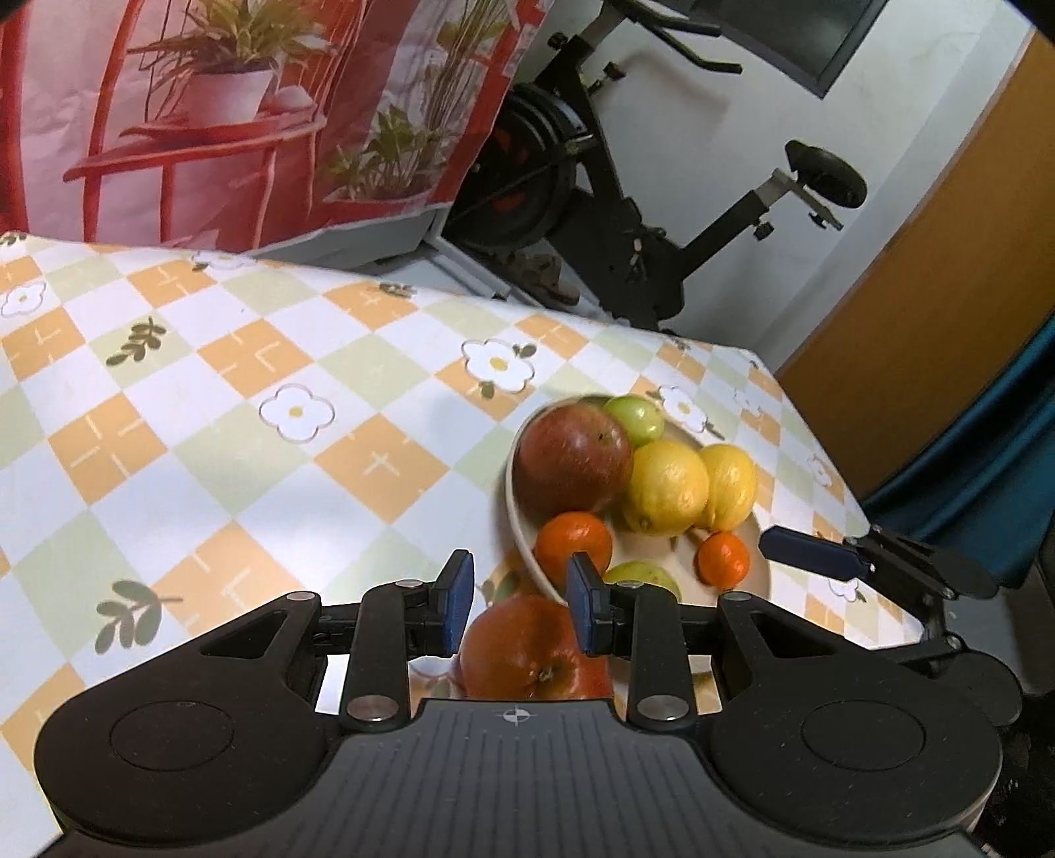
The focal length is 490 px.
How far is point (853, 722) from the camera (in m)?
0.048
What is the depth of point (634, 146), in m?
1.212
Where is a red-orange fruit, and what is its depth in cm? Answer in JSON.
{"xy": [538, 650], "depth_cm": 16.9}
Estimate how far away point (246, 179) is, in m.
0.615
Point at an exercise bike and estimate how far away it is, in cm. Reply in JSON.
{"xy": [593, 218], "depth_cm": 114.4}
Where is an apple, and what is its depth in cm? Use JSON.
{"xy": [570, 466], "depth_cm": 24.5}
